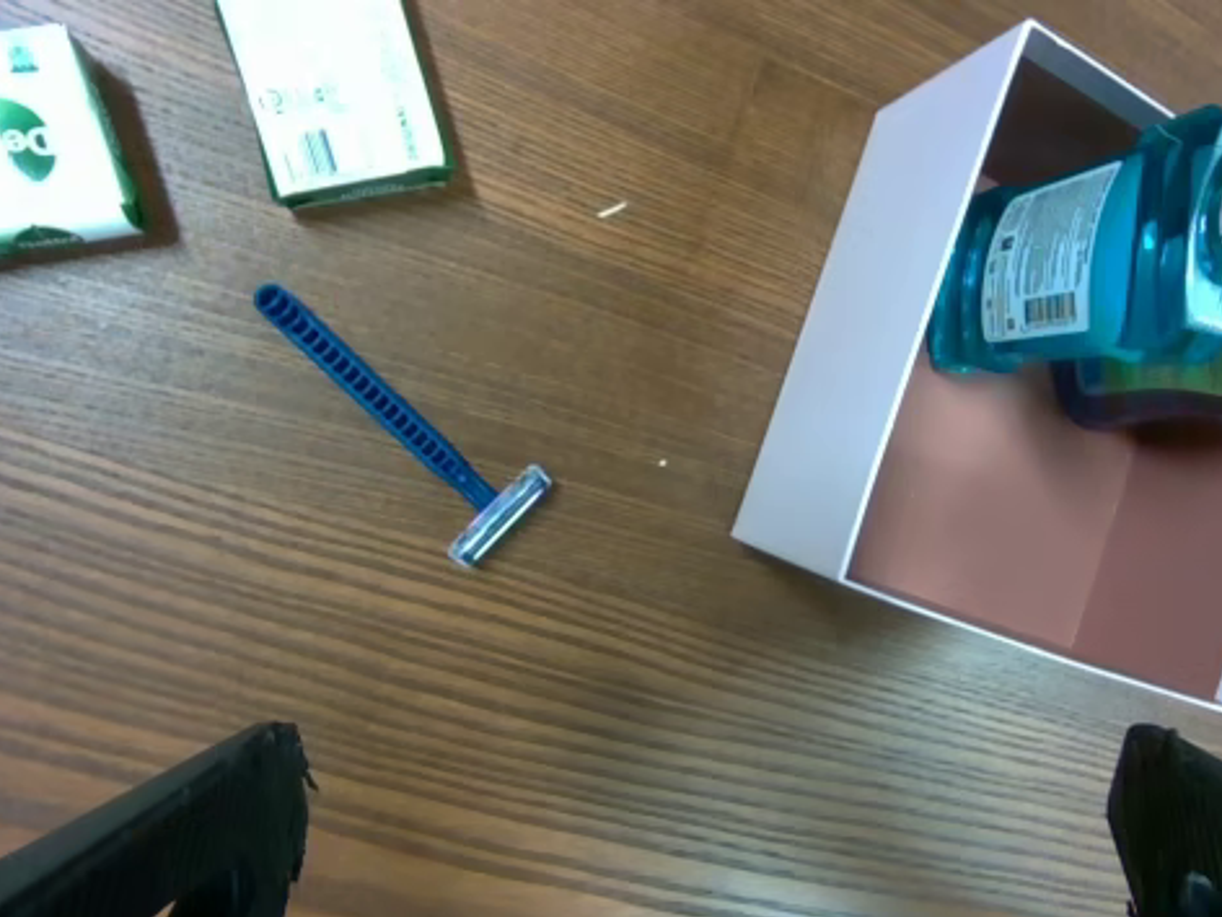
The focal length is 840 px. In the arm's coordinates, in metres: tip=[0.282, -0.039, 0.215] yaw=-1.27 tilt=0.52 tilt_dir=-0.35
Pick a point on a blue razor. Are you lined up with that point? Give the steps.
Blue razor: pixel (500, 506)
Going straight down, the gripper lands at: (511, 531)
Offset right in the image ≈ -0.005 m
Offset up in the image ≈ 0.009 m
Image right, in the arm's axes = (cos(yaw), sin(yaw)) = (cos(-1.27), sin(-1.27)) = (0.296, -0.955)
Image up, in the arm's axes = (-sin(yaw), cos(yaw)) = (0.955, 0.296)
Move = offset right × image right + offset up × image up = -0.005 × (0.296, -0.955) + 0.009 × (0.955, 0.296) = (0.007, 0.007) m
Goal = tip + move = (0.282, -0.039) + (0.007, 0.007) = (0.289, -0.032) m
Length of the move = √(0.007² + 0.007²) = 0.010 m
Lined up (within 0.02 m)? 0.010 < 0.02, so yes
